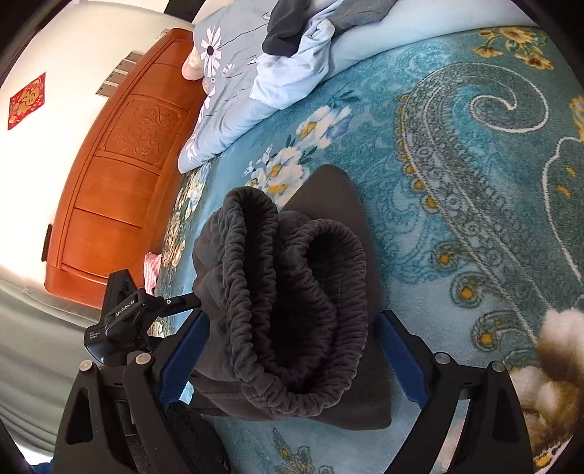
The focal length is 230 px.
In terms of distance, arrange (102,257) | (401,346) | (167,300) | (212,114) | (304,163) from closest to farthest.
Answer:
(401,346)
(167,300)
(304,163)
(212,114)
(102,257)

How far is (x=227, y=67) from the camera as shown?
24.08 inches

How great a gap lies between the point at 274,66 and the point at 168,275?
2.285 feet

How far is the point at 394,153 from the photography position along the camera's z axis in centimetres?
16.2

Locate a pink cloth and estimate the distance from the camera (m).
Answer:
(151, 265), 0.840 m

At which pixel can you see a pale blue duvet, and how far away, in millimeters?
[226, 109], 486 millimeters

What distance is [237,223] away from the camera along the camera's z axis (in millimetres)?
117

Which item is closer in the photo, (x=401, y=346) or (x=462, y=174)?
(x=401, y=346)

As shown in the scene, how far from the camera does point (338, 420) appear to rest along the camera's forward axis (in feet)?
0.375

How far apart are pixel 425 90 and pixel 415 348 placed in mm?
215

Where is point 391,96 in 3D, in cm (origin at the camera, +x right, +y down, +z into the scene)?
(10.4, -15.8, 17.3)

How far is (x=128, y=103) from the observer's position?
2.459 ft

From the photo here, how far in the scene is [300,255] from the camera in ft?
0.381

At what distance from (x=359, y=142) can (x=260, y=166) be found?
20.4 cm

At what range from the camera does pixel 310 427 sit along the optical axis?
0.145 m

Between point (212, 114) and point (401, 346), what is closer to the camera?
point (401, 346)

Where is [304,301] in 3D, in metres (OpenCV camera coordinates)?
(0.007, 0.027, 0.118)

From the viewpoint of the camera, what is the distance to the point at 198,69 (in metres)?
0.827

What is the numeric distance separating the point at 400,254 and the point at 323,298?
0.066m

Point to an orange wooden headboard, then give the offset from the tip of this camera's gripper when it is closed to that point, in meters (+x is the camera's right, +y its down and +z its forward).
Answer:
(120, 175), offset (-0.795, -0.387, 0.656)
